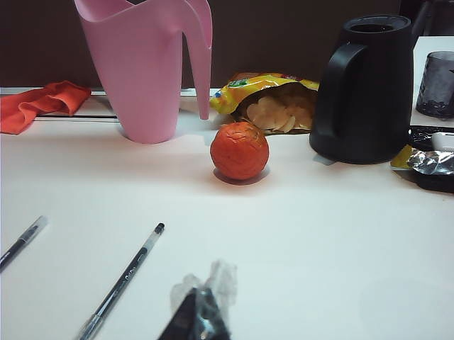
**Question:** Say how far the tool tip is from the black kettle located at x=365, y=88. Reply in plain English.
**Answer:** From the fingertips, the distance to the black kettle located at x=365, y=88 comes to 37.1 centimetres.

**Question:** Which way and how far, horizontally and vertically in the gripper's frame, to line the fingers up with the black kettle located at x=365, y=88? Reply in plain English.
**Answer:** Aligning the claw with the black kettle located at x=365, y=88 in the gripper frame takes 16.6 centimetres right and 4.1 centimetres down.

